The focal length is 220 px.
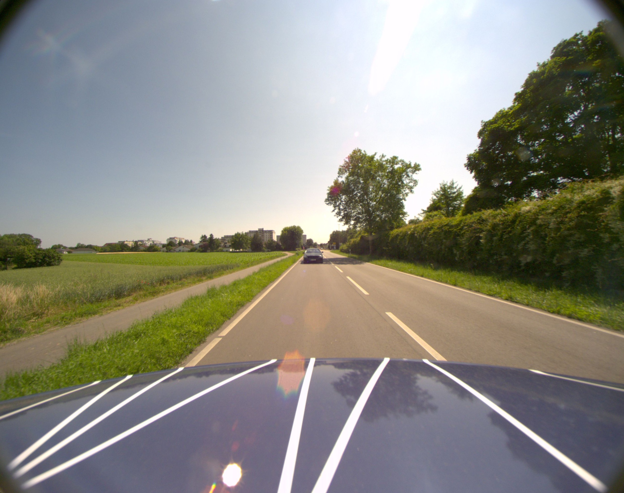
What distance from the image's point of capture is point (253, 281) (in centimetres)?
1015

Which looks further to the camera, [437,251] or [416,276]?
[437,251]

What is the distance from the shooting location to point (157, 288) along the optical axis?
40.2 ft

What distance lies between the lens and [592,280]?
5.99 m

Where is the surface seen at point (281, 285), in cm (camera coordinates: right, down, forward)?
(-142, 161, 968)

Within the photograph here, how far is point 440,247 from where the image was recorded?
12.9m

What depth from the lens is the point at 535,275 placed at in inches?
301

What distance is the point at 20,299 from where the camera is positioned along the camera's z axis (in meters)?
7.91

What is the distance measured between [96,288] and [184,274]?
15.4 ft

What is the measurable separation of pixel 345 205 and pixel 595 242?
26659 millimetres

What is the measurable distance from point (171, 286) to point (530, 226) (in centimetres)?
1710

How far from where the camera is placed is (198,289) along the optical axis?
41.0 ft

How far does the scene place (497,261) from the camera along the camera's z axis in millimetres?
8915

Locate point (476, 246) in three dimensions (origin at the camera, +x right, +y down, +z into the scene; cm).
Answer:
(757, -10, 1017)

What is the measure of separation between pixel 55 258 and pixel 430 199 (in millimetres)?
60295

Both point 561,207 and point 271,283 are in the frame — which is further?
point 271,283

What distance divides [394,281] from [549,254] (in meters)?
5.11

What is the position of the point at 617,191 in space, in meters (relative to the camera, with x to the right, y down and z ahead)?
(7.55, -1.42, 5.43)

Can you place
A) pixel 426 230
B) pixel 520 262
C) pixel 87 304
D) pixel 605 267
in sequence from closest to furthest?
1. pixel 605 267
2. pixel 520 262
3. pixel 87 304
4. pixel 426 230

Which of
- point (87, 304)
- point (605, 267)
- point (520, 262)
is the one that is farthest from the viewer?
point (87, 304)

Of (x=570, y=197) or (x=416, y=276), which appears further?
(x=416, y=276)

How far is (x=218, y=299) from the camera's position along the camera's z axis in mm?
7054

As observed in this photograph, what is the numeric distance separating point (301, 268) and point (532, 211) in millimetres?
13209
